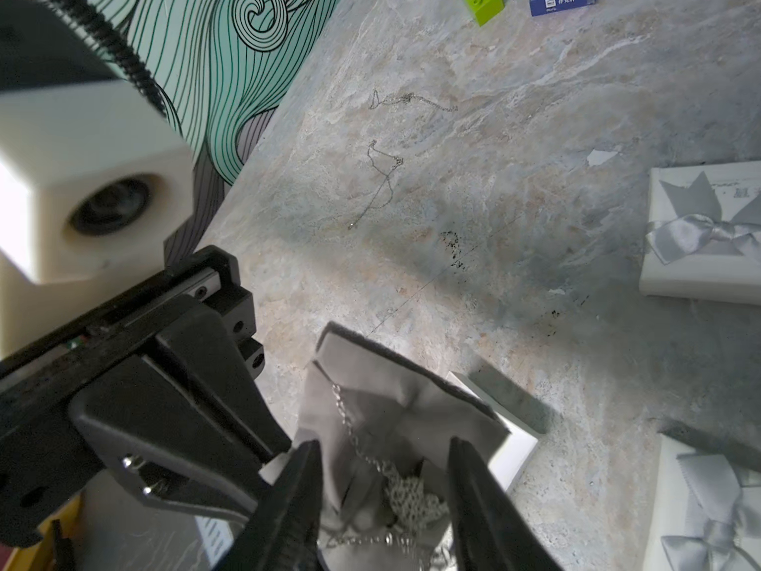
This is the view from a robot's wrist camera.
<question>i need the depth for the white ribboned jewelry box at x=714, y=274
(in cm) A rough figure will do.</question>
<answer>20 cm.</answer>
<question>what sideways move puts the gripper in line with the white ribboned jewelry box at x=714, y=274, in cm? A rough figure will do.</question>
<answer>20 cm to the right.</answer>
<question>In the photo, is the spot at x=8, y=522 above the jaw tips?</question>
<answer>No.</answer>
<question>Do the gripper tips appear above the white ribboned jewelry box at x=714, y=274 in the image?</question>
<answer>No.</answer>
